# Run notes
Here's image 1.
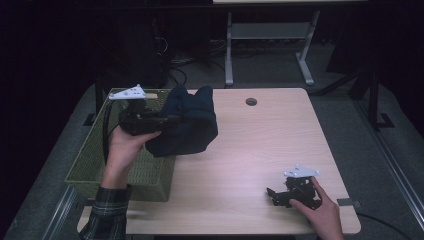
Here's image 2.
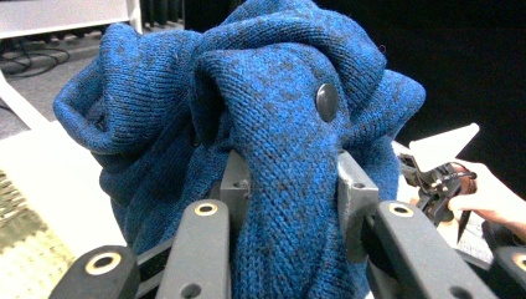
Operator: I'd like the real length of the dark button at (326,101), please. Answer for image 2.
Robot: ~1.2 cm
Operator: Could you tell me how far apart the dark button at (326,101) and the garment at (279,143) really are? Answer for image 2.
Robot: ~2.3 cm
